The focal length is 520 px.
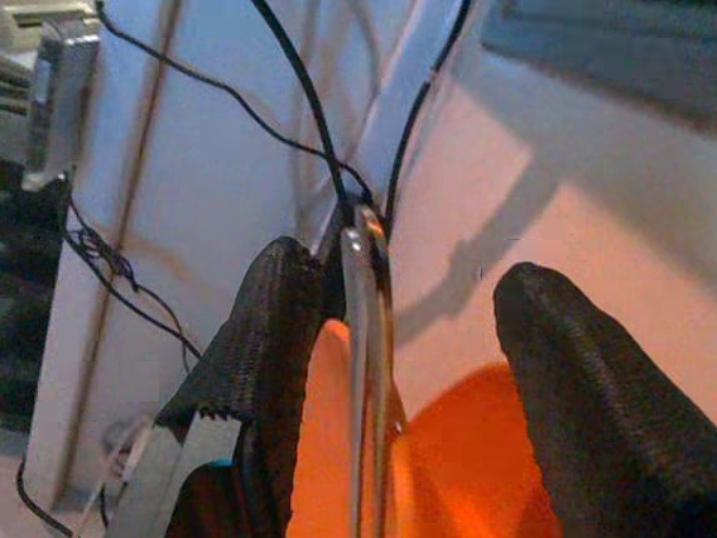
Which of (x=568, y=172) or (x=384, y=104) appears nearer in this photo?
(x=568, y=172)

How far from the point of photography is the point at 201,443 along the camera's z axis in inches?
2.43

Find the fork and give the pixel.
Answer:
(364, 375)

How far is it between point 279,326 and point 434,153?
0.870 ft

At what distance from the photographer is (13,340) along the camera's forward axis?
1.796 feet

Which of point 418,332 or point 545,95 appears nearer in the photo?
point 545,95

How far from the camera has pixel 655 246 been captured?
13.4 centimetres

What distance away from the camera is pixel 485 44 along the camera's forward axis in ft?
0.96

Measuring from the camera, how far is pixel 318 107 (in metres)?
0.32

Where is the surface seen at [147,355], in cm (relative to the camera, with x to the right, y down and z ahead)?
(-19.9, 8.2, 48.4)

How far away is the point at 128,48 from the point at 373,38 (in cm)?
16.6

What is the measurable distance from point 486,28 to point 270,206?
0.677ft

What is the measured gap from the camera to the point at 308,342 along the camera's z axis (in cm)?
8.9

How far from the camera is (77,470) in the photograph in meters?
0.57

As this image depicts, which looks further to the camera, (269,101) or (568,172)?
(269,101)

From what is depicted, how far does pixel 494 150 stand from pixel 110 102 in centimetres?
27.0

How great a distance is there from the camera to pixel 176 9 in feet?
1.09

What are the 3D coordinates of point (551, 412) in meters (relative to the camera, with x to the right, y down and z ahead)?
(0.031, 0.023, 0.081)
